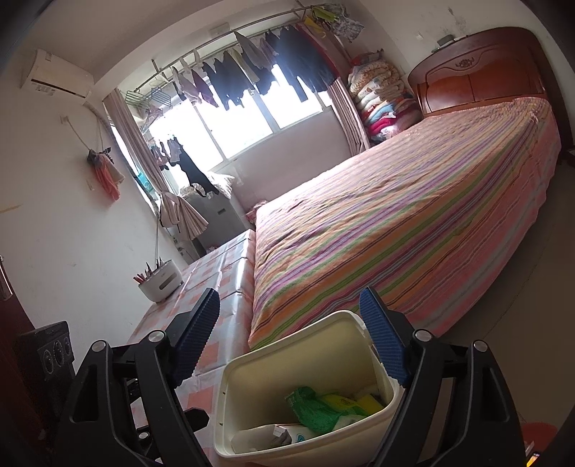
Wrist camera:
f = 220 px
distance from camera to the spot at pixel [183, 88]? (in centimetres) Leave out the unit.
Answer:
173.7
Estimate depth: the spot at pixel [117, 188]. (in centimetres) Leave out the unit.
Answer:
114.1
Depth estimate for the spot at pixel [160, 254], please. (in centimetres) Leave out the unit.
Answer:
148.2
